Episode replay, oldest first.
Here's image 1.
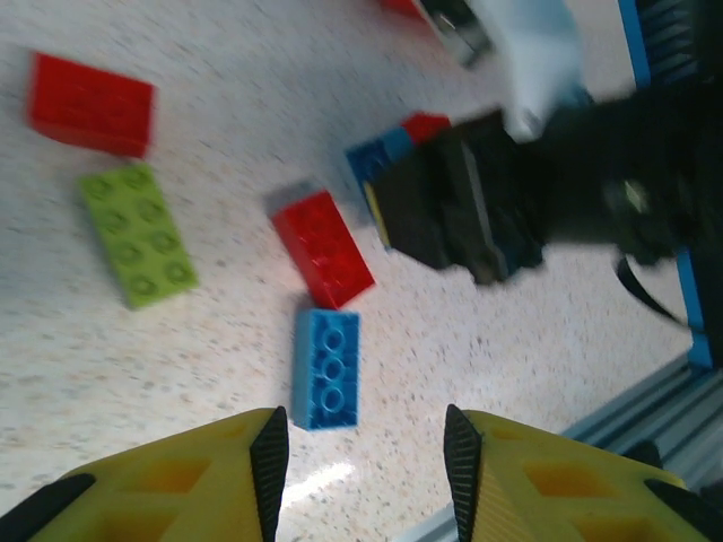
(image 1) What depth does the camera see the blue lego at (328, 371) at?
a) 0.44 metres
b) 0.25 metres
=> b
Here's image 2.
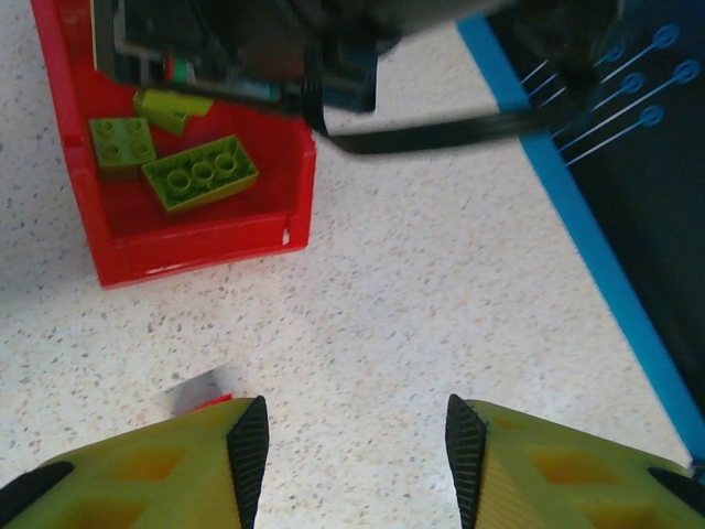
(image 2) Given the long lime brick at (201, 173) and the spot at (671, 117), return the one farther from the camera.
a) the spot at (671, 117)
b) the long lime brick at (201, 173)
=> a
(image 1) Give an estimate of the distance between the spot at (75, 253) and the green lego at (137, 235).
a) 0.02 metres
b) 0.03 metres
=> b
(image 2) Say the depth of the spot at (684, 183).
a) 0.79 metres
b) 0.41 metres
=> b
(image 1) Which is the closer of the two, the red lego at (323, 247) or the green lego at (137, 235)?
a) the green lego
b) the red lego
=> a
